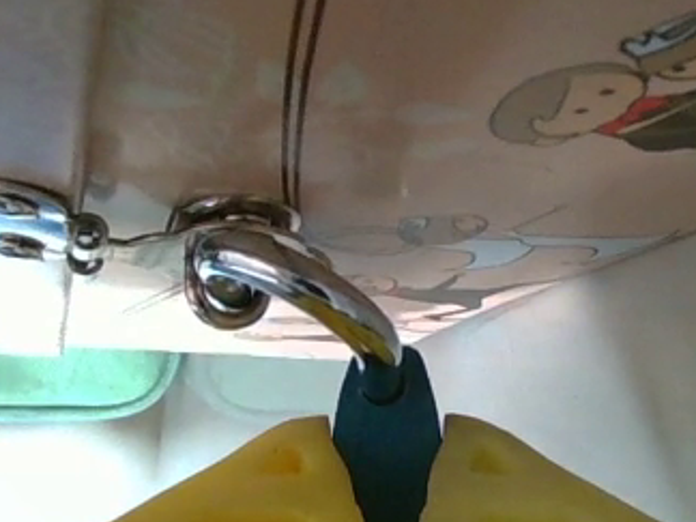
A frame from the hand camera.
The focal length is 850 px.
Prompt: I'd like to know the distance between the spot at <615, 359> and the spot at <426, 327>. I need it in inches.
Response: 2.1

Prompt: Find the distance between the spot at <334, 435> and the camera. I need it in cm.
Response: 9.1

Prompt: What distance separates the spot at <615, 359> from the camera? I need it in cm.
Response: 11.5

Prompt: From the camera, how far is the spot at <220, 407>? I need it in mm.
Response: 404

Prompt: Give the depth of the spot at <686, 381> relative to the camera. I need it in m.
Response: 0.101

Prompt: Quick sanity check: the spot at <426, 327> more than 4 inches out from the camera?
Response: Yes

